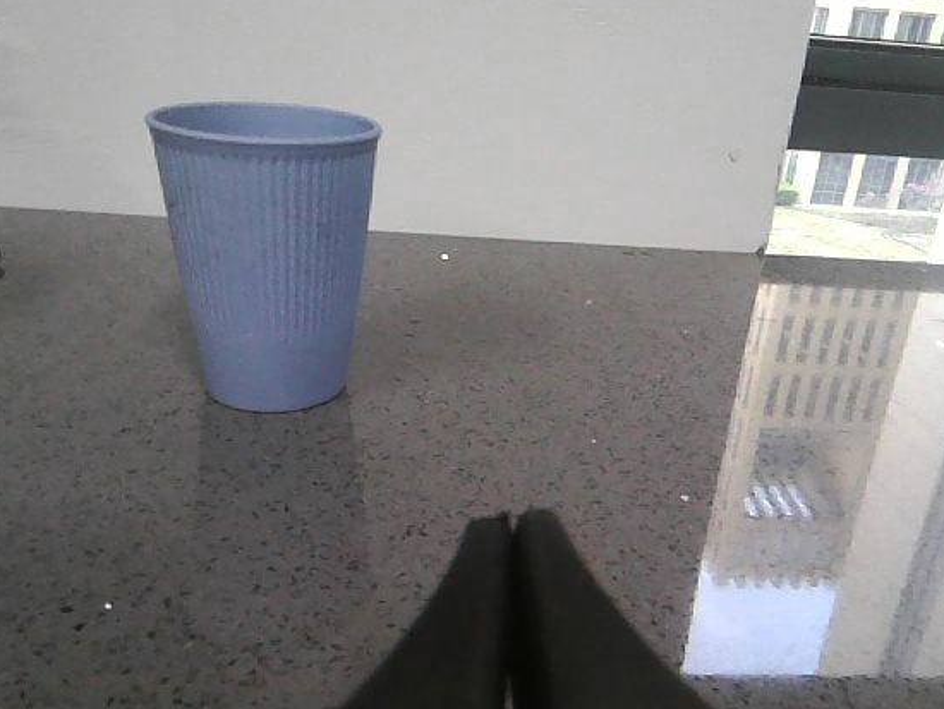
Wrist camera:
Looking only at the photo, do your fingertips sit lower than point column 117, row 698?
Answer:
No.
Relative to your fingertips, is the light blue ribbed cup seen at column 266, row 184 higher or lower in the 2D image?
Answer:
In the 2D image, the light blue ribbed cup seen at column 266, row 184 appears higher than the fingertips.
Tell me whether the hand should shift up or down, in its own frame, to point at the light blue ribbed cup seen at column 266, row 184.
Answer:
It's up in the gripper's frame.
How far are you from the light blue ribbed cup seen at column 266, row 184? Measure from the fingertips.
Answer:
Around 20.4 centimetres, I'd say.
